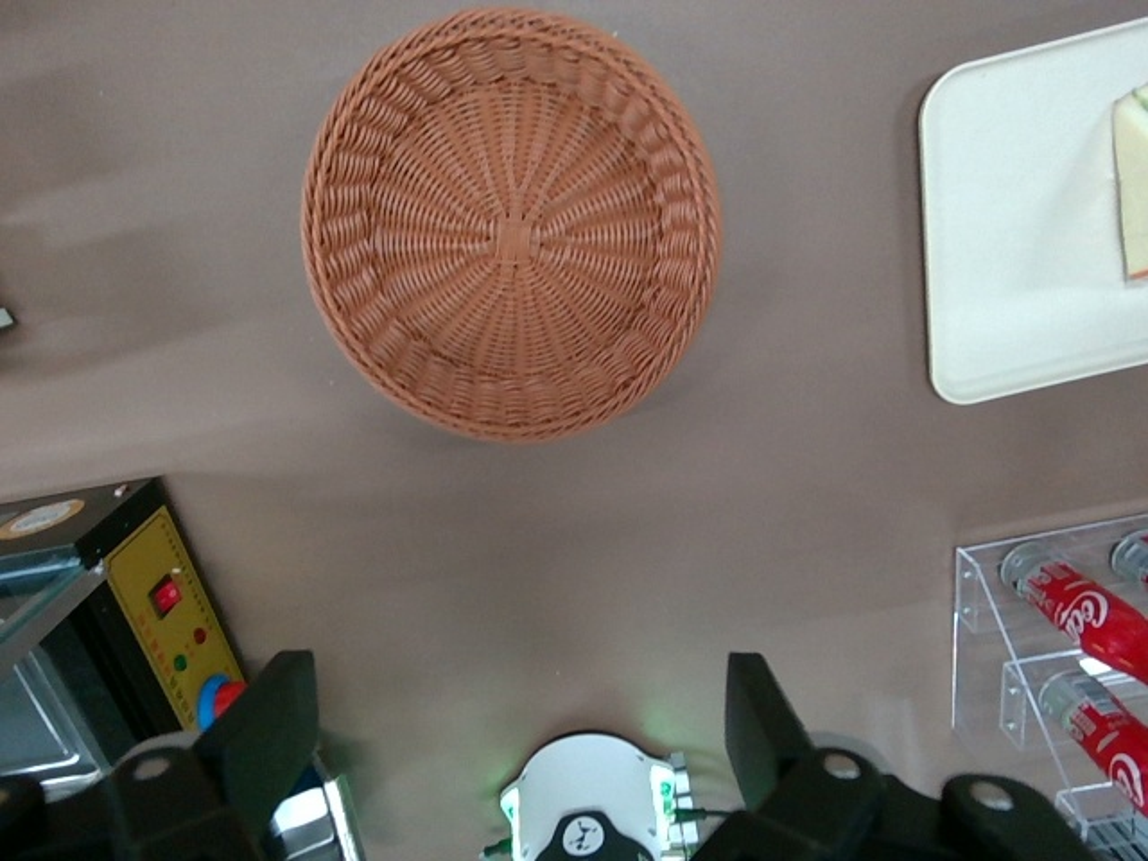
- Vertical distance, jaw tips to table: 427 millimetres.
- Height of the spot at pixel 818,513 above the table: 0 millimetres.
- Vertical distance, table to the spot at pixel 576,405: 44 millimetres.
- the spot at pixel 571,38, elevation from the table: 62 millimetres.
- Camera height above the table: 560 millimetres.
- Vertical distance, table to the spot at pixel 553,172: 15 millimetres.
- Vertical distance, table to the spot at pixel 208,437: 0 millimetres.
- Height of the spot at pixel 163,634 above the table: 86 millimetres.
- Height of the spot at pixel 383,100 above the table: 44 millimetres.
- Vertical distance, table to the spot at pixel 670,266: 31 millimetres.
